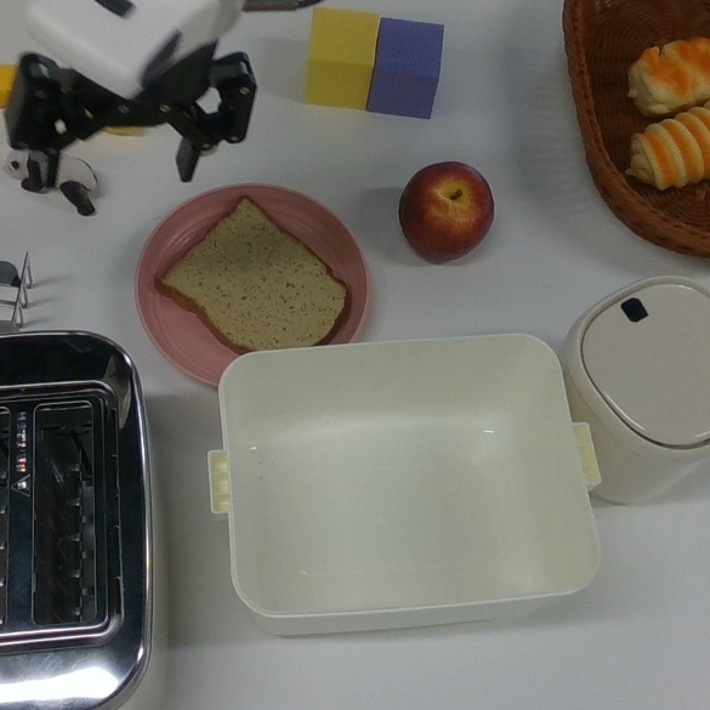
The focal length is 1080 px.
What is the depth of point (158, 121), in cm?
67.1
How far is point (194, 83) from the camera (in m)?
0.615
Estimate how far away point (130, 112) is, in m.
0.643
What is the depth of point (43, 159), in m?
0.683
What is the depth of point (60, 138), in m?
0.661
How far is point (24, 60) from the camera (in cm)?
62.0
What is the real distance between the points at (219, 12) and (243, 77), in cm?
10.3
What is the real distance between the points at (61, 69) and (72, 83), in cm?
1.0
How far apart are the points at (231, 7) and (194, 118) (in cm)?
12.3
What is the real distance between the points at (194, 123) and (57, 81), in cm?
9.0
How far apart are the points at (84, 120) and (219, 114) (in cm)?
9.8
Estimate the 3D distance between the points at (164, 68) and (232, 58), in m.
0.088
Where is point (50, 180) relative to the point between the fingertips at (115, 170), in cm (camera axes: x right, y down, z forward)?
-3.8, 1.1, -2.8
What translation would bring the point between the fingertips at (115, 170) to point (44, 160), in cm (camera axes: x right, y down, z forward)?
-3.9, 0.0, -4.0
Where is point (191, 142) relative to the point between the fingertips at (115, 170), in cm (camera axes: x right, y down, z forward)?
5.2, -1.6, -1.6
